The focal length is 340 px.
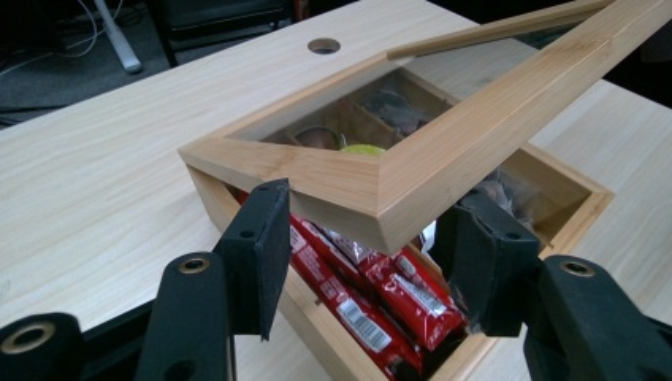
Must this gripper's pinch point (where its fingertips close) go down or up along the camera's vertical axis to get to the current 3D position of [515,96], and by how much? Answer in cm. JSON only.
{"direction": "up", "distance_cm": 4.0}

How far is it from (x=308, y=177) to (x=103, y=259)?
0.256 metres

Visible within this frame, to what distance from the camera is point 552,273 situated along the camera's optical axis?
65mm

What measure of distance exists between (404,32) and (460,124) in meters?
0.498

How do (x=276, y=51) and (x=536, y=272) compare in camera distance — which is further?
(x=276, y=51)

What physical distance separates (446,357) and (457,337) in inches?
0.54

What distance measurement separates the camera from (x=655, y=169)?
1.216 feet

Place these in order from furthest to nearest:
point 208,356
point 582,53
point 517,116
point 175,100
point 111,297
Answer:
point 175,100, point 111,297, point 582,53, point 517,116, point 208,356

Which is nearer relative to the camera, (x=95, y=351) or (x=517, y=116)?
(x=95, y=351)

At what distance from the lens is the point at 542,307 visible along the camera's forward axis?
67 millimetres

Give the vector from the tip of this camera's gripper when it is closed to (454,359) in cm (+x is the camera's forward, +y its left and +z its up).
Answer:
(5.5, -4.8, -7.7)

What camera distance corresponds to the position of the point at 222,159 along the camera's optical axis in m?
0.205

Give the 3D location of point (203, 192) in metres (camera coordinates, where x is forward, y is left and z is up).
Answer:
(0.267, 0.102, -0.003)

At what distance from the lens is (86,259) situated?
29.0 cm

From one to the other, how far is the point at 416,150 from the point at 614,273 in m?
0.295

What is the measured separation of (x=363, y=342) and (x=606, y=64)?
0.594 ft

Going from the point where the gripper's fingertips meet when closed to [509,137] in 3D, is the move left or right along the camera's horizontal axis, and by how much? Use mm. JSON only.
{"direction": "right", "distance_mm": 45}

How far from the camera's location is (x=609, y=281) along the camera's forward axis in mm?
62

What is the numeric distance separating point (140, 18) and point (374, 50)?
1.900 m

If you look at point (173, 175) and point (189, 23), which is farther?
point (189, 23)

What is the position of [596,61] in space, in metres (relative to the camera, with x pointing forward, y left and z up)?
(0.143, -0.110, 0.054)

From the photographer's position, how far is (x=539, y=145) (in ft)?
1.270

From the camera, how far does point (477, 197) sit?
9.6 centimetres

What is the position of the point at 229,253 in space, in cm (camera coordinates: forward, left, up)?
(7.4, 2.3, -1.4)

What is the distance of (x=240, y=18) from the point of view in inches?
41.48

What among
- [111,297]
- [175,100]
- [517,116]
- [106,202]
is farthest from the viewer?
[175,100]

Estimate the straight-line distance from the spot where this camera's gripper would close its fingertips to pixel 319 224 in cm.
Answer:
1.8
